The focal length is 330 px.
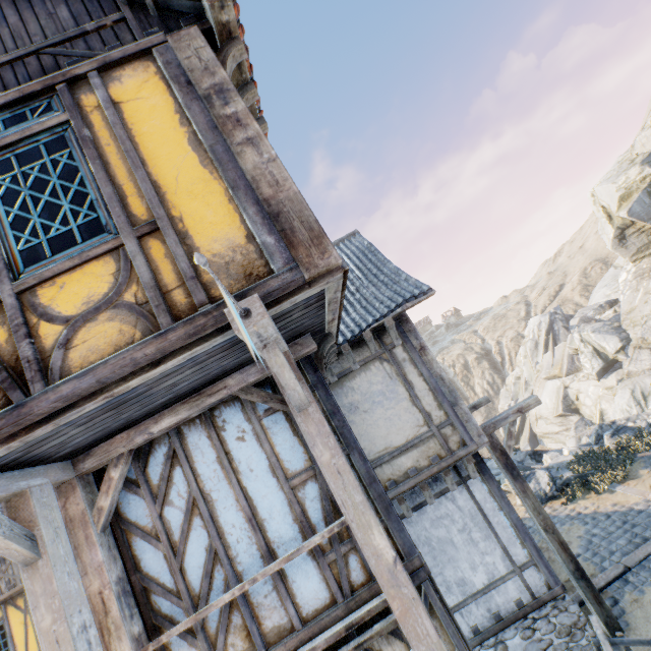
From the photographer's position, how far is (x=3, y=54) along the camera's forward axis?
11.1ft

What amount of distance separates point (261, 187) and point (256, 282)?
0.89 metres

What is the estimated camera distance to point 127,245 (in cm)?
266

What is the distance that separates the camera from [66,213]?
278 centimetres

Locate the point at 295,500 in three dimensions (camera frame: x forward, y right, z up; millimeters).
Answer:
(3885, -358, -2094)

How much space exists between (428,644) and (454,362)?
60841 millimetres

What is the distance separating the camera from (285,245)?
2.66 meters

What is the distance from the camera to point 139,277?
258 cm

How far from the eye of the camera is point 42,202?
2.80 metres

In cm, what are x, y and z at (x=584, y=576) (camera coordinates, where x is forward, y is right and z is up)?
(611, 486, -470)

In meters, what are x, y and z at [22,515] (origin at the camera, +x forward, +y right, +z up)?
(3.01, -2.79, -1.75)

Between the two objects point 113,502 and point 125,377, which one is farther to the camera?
point 113,502

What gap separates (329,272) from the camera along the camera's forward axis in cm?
274

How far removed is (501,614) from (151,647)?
6.15m

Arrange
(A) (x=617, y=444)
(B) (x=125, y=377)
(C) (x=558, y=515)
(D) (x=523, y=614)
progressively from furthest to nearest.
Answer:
(A) (x=617, y=444), (C) (x=558, y=515), (D) (x=523, y=614), (B) (x=125, y=377)

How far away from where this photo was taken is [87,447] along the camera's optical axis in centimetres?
367

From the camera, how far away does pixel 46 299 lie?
2578 millimetres

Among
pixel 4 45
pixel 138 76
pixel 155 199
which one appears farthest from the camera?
pixel 4 45

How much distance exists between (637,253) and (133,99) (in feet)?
138

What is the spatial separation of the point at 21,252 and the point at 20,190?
62cm

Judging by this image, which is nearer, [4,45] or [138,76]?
[138,76]

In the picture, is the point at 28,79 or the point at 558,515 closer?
the point at 28,79

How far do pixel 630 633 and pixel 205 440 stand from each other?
8222mm
